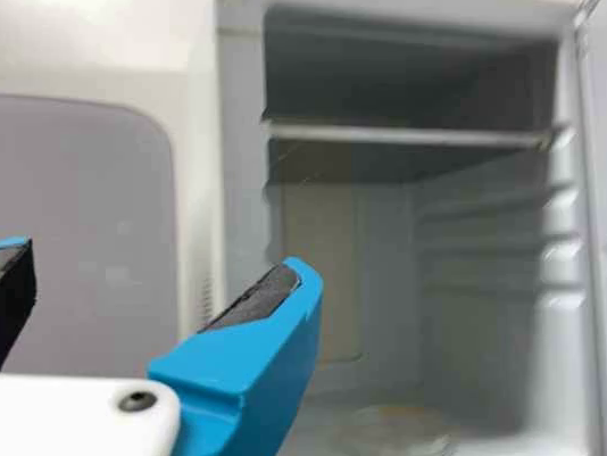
lens-to-pixel x=124, y=221 distance ... 34 cm
pixel x=42, y=223 to pixel x=76, y=49 dist ... 12 cm
pixel x=42, y=223 z distance from camera ... 33 cm
pixel x=119, y=206 distance from viewpoint ... 34 cm
pixel x=67, y=18 depth (from camera) ... 36 cm
